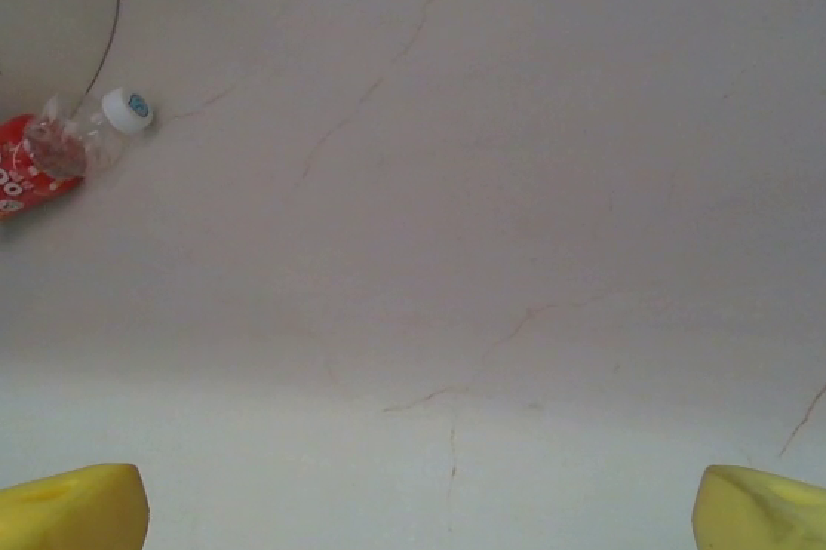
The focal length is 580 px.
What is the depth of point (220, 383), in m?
0.329
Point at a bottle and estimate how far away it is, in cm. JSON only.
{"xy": [34, 157], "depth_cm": 41.6}
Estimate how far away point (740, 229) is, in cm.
21.9
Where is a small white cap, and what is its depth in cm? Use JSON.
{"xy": [126, 110], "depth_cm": 40.3}
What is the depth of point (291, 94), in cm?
36.4
